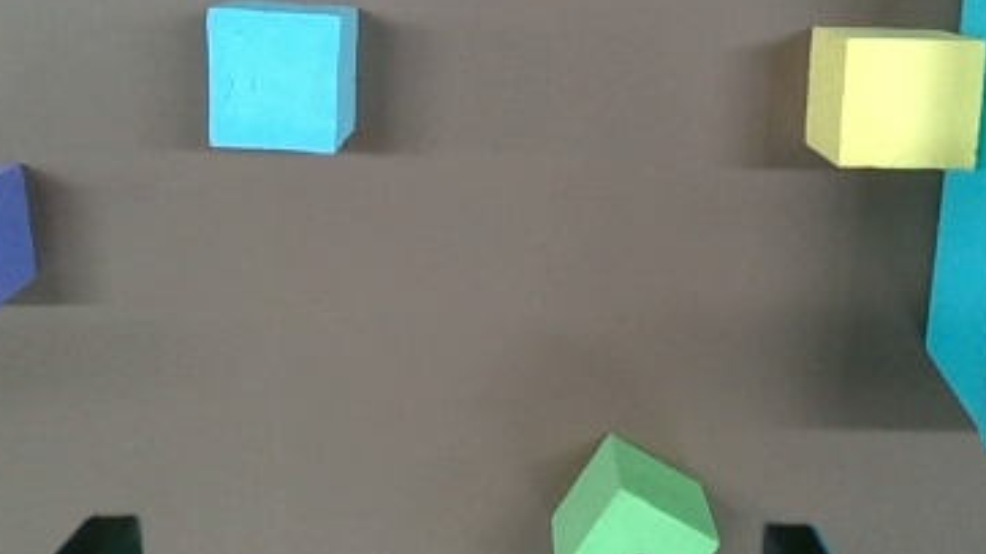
If a curtain were drawn across the photo starting from the left edge, would the blue block at [281, 52] be hidden before the centre is? Return JSON.
Answer: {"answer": "yes"}
Starting at the resting block at [636, 533] in the picture, which direction, left or right, leads horizontally to the blue block at [281, 52]? Return JSON.
Answer: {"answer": "left"}
If the gripper pulled the resting block at [636, 533] sideways toward itself, which way would the resting block at [636, 533] slide, left or right, from the camera's view? Return JSON.
Answer: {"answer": "left"}
